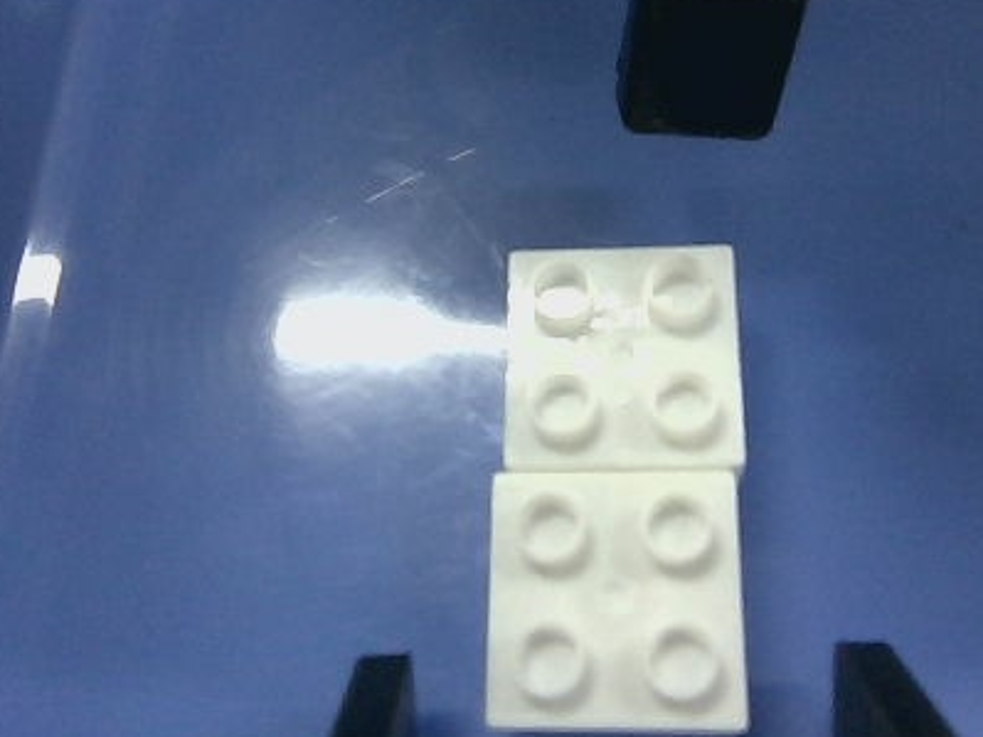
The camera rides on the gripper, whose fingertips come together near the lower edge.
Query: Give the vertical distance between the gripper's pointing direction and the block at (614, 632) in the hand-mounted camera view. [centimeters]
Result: Up 2cm
